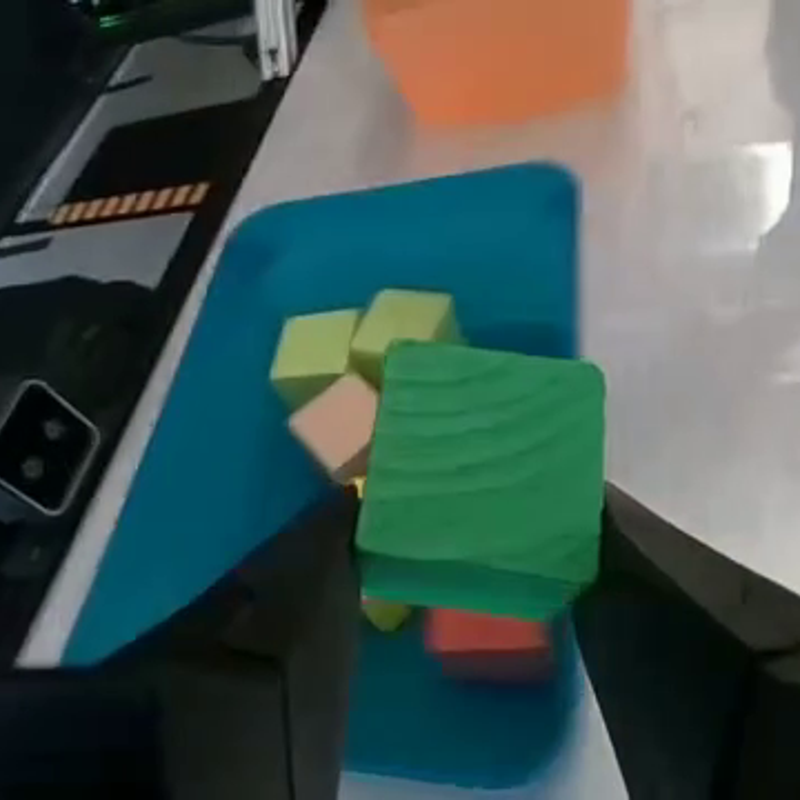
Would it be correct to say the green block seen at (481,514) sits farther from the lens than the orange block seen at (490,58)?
No
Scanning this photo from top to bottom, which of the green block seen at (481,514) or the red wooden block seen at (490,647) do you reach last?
The red wooden block
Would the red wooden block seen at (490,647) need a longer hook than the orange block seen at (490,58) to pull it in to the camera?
No
